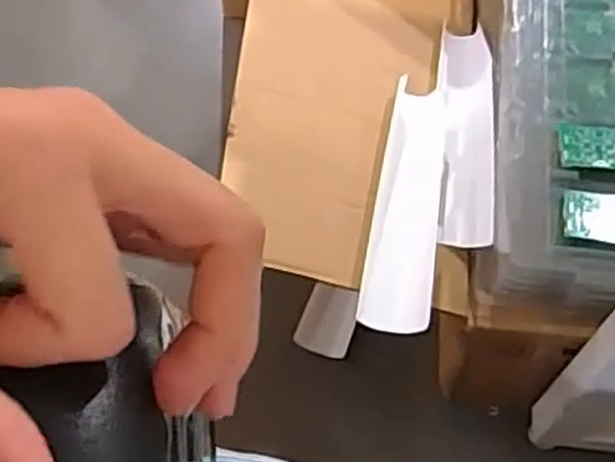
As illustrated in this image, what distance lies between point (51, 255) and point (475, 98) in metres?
0.67

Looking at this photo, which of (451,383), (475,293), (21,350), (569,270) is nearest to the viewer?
(21,350)

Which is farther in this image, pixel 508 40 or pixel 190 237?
pixel 508 40

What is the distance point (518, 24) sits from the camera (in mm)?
749

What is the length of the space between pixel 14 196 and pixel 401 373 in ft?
2.55

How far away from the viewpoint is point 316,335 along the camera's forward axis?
0.93 metres

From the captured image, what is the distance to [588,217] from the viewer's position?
0.64m

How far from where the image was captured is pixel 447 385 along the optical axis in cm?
88.8

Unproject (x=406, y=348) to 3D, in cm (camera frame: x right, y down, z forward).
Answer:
(11.3, 13.3, 90.9)

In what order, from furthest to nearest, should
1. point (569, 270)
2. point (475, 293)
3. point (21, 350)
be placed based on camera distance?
point (475, 293) > point (569, 270) > point (21, 350)

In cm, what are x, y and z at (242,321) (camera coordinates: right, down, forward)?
(-1.5, 2.1, 19.0)

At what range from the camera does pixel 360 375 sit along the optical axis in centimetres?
91.6

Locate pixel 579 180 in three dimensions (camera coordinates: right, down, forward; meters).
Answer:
(0.225, -0.041, 0.658)

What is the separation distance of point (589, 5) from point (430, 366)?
414 millimetres

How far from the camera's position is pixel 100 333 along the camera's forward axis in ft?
0.56

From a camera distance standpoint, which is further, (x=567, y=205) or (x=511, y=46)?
(x=511, y=46)

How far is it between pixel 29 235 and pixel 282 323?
2.534 feet

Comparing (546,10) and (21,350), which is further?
(546,10)

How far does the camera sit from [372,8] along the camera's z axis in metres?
0.80

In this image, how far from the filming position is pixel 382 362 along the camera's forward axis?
91.2 cm

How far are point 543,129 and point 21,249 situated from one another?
1.940 ft

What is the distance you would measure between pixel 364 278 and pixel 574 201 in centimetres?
18.2

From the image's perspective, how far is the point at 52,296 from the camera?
16.8cm
